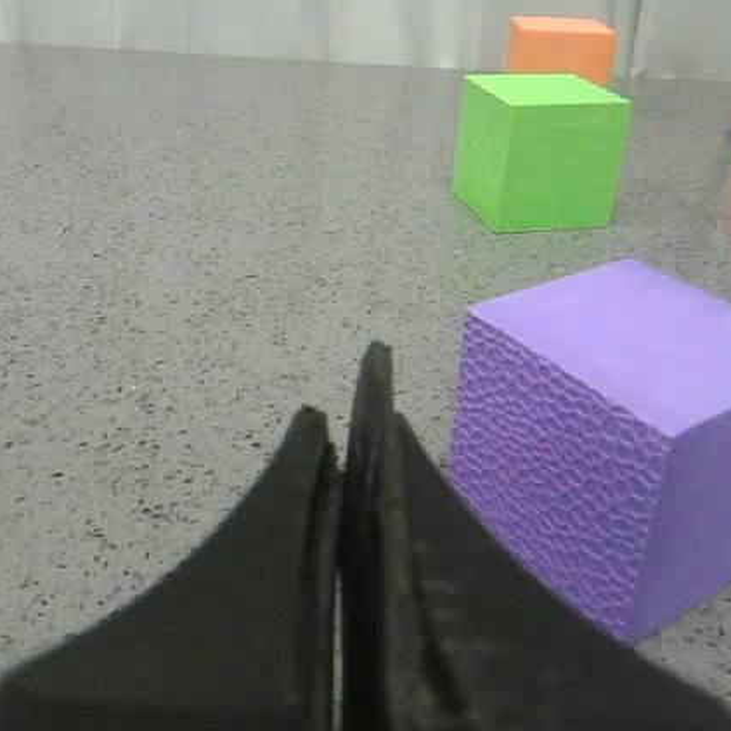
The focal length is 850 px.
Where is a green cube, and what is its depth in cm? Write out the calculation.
Pixel: (539, 135)
Edge pixels: (458, 153), (621, 153)
Size in pixels = 621 - 458 = 163 px
True size ~ 8.0 cm
Depth = focal length * true size / size in pixels = 850 * 8.0 / 163 = 41.7 cm
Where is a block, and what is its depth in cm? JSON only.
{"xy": [636, 421], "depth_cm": 16.7}
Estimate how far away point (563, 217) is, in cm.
40.6
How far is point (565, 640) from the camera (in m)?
0.068
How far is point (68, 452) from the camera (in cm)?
23.8
